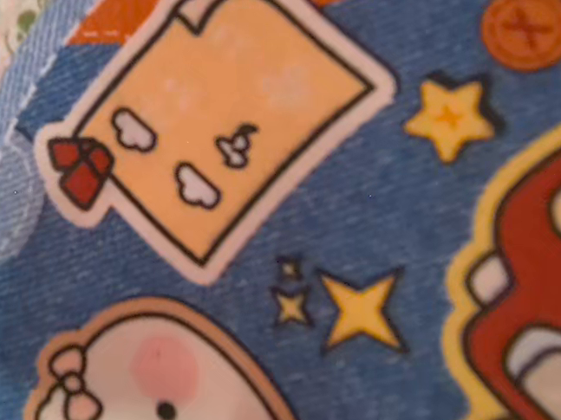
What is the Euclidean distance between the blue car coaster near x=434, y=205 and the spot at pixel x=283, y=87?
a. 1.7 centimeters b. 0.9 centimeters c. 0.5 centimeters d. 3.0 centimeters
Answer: d.
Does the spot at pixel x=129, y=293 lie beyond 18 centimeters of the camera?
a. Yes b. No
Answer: b.
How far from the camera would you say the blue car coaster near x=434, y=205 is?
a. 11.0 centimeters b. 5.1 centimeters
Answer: a.
